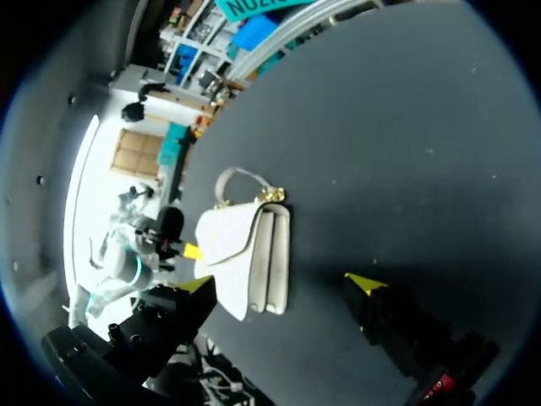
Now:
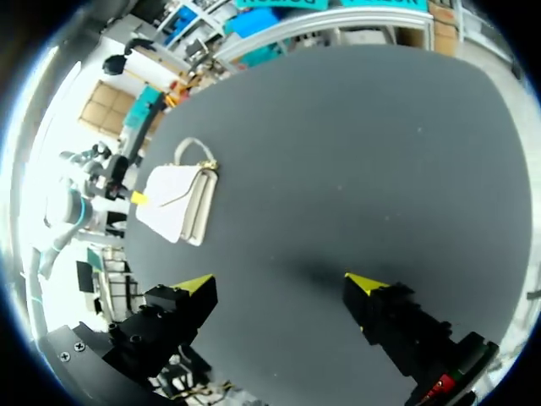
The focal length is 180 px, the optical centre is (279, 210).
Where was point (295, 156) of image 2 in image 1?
[358, 132]
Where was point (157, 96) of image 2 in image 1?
[184, 130]
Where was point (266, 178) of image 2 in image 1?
[330, 168]
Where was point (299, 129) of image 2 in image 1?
[351, 102]
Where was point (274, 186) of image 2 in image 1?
[343, 175]
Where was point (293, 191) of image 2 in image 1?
[371, 174]
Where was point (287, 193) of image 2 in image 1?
[364, 178]
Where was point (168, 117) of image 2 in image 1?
[199, 145]
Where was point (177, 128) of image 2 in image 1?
[209, 150]
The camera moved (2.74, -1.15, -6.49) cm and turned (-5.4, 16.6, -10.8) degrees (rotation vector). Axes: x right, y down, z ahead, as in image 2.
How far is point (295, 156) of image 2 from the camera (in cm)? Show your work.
Match in image 1: (358, 132)
Lens distortion: too large to triangulate
Depth by eye ~ 23.8 cm
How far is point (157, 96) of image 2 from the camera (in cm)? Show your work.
Match in image 1: (184, 130)
Lens distortion: too large to triangulate
Depth by eye ~ 100.6 cm
